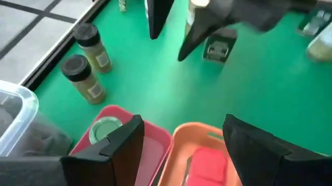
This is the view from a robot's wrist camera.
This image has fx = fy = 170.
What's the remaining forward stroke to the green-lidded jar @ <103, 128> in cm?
9.3 cm
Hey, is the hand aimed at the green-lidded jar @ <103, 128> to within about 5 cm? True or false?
false
